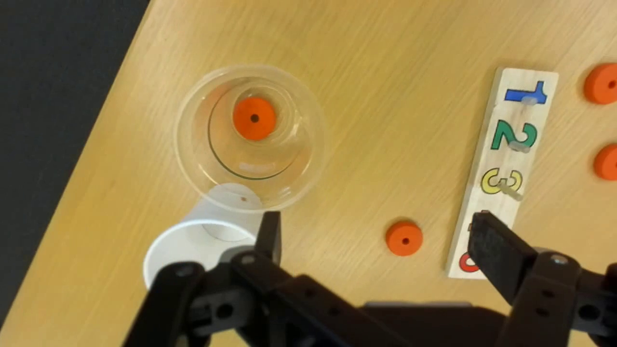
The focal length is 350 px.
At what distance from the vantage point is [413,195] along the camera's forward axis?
0.35 m

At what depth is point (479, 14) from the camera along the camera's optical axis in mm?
303

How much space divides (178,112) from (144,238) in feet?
0.44

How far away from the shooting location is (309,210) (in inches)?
13.91

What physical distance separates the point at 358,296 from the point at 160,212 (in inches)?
8.96

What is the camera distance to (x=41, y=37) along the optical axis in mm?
1205

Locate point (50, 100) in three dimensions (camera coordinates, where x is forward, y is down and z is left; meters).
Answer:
(1.272, -0.271, 0.933)

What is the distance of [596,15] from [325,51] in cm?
23.9

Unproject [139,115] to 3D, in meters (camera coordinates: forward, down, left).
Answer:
(0.313, -0.053, 0.151)

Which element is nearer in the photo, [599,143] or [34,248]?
[599,143]

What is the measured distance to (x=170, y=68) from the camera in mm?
303

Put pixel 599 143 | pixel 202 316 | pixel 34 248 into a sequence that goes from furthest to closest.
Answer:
1. pixel 34 248
2. pixel 599 143
3. pixel 202 316

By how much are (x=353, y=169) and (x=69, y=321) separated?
13.52 inches

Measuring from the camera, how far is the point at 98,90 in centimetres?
127.0

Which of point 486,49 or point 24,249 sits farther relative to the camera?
point 24,249

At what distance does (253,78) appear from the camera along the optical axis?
0.31m

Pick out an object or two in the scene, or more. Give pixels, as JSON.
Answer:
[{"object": "clear cup", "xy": [252, 154]}]

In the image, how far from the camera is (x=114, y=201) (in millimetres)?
338
